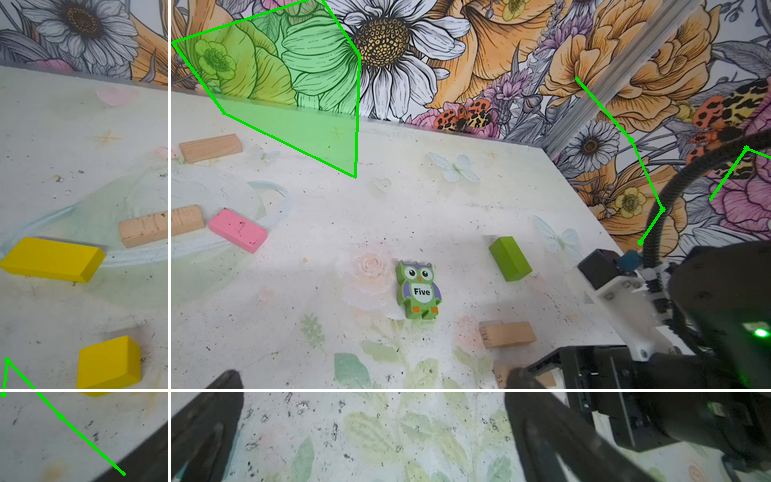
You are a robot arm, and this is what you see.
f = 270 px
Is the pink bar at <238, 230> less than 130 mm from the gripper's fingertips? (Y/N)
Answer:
N
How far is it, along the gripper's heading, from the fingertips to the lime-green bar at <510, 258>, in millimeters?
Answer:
292 mm
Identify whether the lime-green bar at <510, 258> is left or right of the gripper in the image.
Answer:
Right
